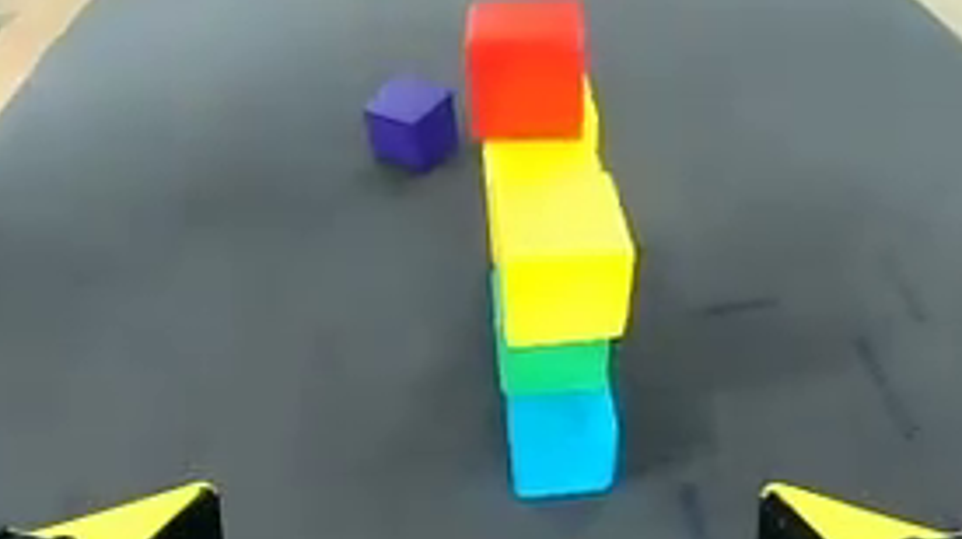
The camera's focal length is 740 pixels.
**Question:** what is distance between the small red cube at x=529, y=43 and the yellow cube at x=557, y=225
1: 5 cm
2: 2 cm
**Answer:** 1

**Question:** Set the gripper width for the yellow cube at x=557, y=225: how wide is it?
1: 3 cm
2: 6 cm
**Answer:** 1

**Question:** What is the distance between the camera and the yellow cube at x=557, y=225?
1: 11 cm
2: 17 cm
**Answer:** 2

